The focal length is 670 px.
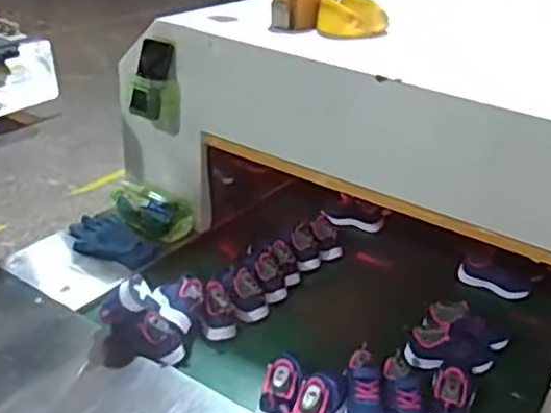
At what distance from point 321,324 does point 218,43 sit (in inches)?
23.47

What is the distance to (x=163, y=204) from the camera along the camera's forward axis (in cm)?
149.7

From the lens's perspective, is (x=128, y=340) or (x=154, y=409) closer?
(x=154, y=409)

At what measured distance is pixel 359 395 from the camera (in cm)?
109.2

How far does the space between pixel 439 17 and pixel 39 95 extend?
3.144 feet

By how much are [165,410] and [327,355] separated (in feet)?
1.07

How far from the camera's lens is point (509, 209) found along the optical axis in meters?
1.11

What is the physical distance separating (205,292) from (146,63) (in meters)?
0.51

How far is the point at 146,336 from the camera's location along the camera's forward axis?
1175 millimetres

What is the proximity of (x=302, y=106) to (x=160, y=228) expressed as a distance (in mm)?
425

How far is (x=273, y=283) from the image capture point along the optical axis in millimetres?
1387

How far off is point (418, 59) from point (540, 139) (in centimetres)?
32.4

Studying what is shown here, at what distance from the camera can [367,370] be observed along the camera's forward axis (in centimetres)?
111.3

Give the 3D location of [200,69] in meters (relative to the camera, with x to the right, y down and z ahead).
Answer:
(-0.154, -0.282, 1.377)

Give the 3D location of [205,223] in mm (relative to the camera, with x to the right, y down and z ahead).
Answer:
(-161, 39, 1565)

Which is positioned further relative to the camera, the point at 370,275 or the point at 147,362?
the point at 370,275

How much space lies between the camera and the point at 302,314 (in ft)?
4.45

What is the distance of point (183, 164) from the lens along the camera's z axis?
58.16 inches

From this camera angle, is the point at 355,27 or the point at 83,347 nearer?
the point at 83,347

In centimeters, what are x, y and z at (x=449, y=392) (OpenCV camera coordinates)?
(28.4, 30.3, 108.5)

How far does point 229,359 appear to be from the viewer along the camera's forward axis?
1.22m

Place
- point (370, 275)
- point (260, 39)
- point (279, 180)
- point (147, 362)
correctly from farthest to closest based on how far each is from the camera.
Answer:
point (279, 180) > point (370, 275) > point (260, 39) > point (147, 362)

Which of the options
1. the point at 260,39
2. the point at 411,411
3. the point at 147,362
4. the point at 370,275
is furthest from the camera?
the point at 370,275
